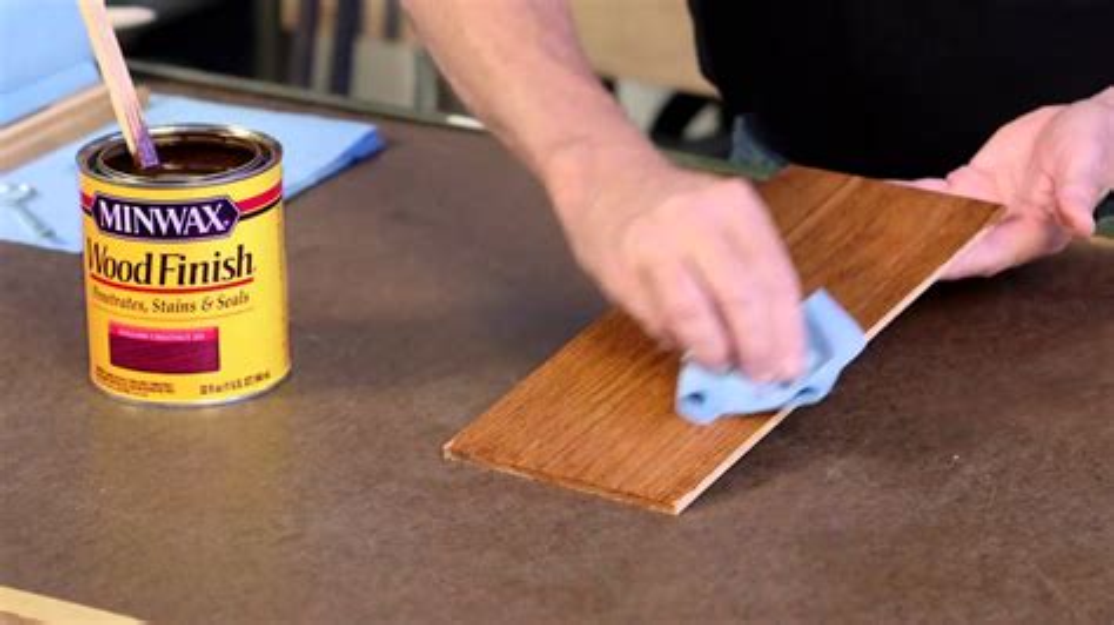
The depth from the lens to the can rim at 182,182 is 1.56 meters.
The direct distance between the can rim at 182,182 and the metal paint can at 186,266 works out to 0.05 meters.
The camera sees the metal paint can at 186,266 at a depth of 1.58 meters.
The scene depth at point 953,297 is 1.80 meters.
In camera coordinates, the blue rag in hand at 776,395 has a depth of 1.58 meters.
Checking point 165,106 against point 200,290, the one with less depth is point 200,290.
